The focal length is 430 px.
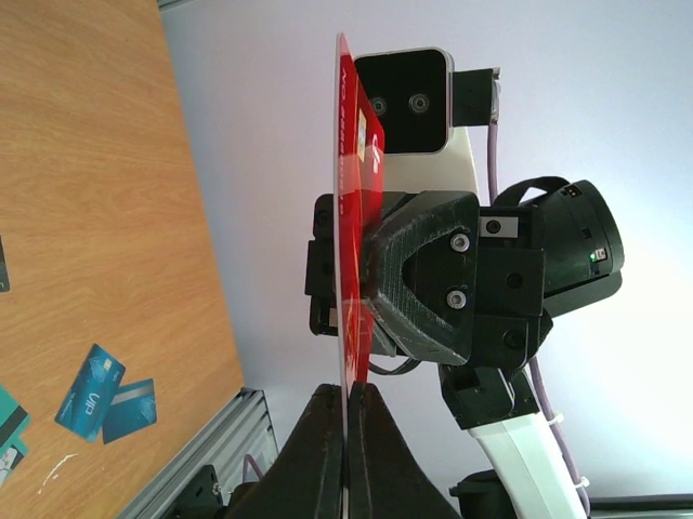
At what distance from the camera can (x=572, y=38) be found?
618 millimetres

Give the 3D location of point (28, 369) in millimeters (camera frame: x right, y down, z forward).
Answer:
(-280, 101, 374)

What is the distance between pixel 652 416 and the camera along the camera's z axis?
66.7 centimetres

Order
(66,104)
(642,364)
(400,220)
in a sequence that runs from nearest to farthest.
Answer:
(400,220)
(66,104)
(642,364)

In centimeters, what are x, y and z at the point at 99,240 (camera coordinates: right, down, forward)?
(-27.8, -1.8, 48.0)

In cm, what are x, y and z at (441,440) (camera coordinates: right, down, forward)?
(17.1, 32.2, 73.6)

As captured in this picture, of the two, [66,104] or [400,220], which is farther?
[66,104]

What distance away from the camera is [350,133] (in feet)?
0.27

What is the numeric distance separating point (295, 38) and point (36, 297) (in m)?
0.54

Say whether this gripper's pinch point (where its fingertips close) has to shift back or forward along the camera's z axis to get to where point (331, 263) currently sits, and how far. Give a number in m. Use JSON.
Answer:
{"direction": "forward", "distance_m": 0.106}

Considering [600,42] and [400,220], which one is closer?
[400,220]

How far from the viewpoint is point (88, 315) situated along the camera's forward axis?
44.7cm

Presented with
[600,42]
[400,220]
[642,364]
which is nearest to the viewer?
[400,220]

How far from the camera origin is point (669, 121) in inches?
23.98

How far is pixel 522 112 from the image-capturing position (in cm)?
64.8

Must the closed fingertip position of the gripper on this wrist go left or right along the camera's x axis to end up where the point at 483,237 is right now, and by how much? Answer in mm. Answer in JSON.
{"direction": "right", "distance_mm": 60}

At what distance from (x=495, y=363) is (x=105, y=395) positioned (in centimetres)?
43.5

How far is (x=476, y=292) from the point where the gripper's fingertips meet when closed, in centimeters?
10.3

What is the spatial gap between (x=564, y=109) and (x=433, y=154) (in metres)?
0.57

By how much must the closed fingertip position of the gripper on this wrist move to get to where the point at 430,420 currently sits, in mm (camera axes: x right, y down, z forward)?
(151, 251, 638)

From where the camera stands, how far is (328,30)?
2.250ft

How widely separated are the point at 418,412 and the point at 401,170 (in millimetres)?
633

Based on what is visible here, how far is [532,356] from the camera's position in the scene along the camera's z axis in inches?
6.60

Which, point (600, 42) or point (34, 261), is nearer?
point (34, 261)

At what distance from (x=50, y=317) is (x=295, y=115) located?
473 mm

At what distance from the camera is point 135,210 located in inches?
21.63

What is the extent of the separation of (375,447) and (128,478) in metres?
0.51
